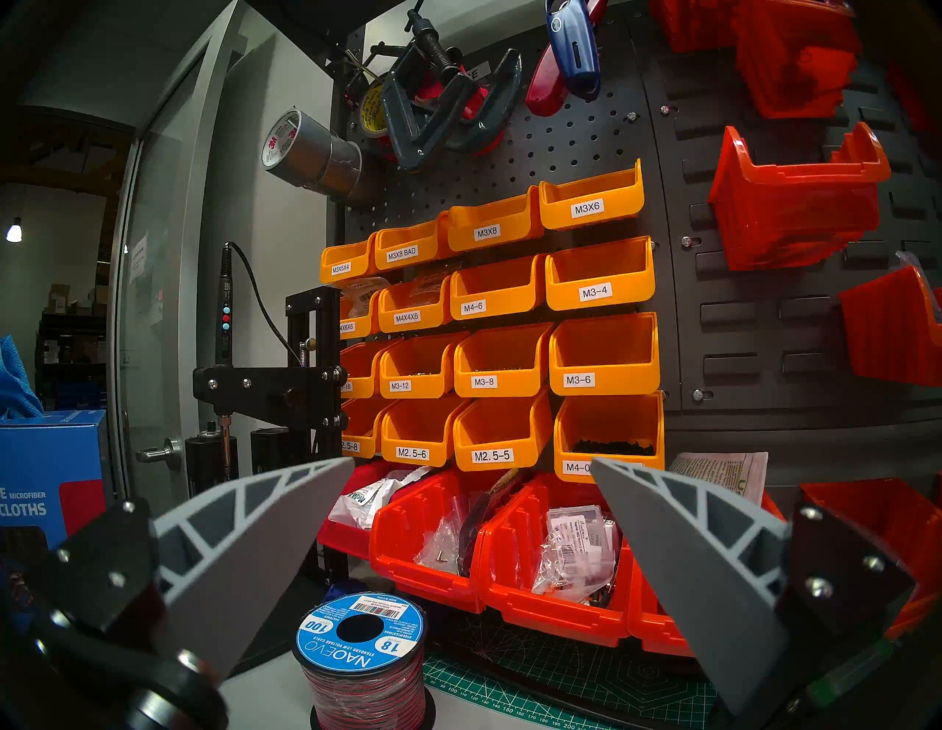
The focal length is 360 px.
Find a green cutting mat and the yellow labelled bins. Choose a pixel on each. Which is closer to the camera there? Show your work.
Green cutting mat: pixel (499, 693), depth ≈ 25.5 cm
Yellow labelled bins: pixel (499, 357), depth ≈ 40.3 cm
Compare the depths: 25.5 < 40.3
Closer: green cutting mat
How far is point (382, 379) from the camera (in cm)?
41.3
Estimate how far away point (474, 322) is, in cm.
41.9
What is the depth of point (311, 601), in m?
0.374
